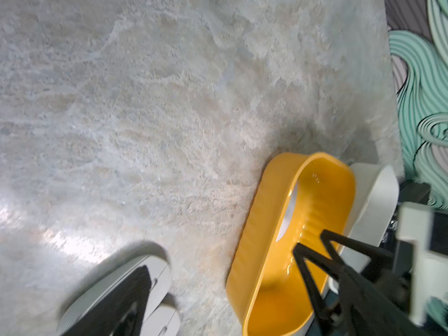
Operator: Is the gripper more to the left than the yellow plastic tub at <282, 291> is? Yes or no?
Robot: yes
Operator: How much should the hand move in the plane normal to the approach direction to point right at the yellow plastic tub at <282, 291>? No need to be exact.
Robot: 0.07 m to the right, 0.27 m down
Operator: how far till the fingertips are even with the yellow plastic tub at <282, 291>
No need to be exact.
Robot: 0.16 m
